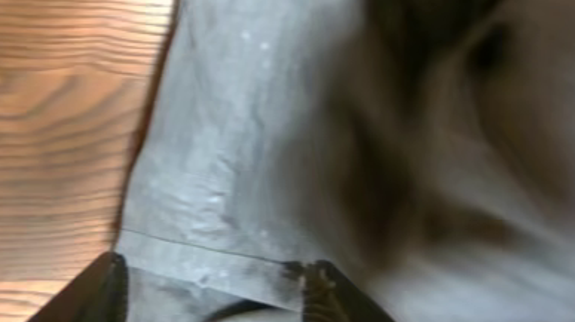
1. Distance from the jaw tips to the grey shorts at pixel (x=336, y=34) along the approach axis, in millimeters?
201mm
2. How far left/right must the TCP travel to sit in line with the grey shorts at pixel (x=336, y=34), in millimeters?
right by 69mm
